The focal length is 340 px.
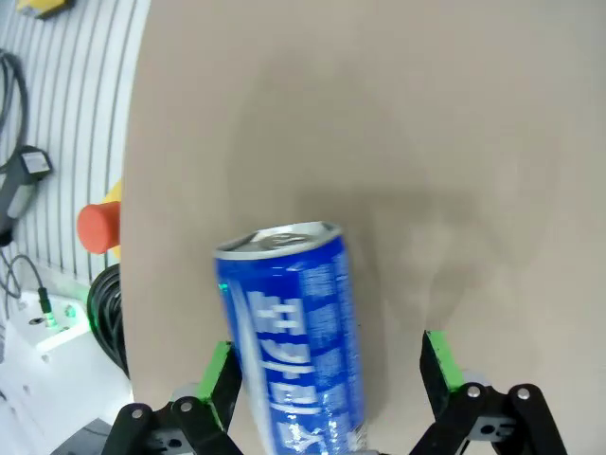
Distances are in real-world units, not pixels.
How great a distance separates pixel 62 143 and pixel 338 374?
403 millimetres

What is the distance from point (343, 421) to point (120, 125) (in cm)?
33.5

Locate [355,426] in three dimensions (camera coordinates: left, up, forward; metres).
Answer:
(-0.025, -0.088, 0.138)

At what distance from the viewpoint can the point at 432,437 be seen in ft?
0.242

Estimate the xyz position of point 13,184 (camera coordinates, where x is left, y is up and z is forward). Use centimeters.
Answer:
(36.9, 6.4, 32.6)

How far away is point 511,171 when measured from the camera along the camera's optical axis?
132mm

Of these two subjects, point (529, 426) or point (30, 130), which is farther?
point (30, 130)

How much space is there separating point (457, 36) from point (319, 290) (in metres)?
0.126

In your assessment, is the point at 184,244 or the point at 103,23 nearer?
the point at 184,244

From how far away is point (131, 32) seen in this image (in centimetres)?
28.8

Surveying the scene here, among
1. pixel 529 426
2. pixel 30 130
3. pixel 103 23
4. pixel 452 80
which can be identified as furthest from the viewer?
pixel 30 130

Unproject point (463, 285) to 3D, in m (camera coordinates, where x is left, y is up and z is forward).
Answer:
(-0.077, -0.024, 0.147)

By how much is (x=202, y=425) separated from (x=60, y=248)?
1.305 ft

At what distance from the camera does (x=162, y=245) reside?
18.0cm

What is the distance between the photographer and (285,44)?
143mm

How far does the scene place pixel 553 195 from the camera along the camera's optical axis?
0.421ft

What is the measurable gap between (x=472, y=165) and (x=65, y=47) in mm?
456

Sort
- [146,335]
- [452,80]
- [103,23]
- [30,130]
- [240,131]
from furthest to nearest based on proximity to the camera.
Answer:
1. [30,130]
2. [103,23]
3. [146,335]
4. [240,131]
5. [452,80]

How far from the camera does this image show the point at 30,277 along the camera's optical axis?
1.240ft

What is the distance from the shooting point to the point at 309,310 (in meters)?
0.118

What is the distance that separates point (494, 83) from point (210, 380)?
6.63 inches

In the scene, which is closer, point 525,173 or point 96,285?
point 525,173

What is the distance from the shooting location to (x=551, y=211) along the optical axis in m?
0.130
